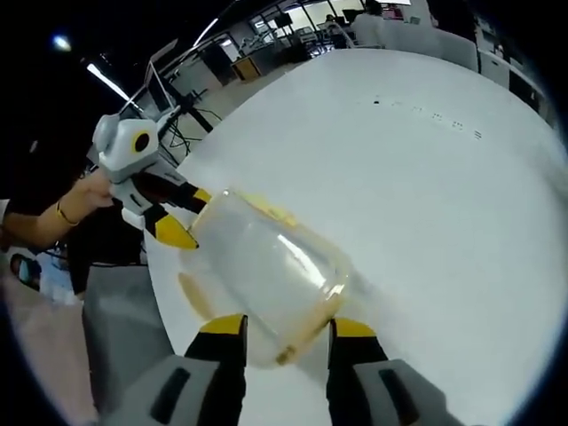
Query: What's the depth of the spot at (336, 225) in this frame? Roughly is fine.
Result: 21 centimetres
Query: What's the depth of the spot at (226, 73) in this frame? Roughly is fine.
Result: 390 centimetres
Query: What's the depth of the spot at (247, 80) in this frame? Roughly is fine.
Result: 364 centimetres
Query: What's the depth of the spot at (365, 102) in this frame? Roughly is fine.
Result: 30 centimetres
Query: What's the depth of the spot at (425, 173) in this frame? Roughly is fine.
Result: 18 centimetres
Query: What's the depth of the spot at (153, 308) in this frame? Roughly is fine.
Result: 31 centimetres
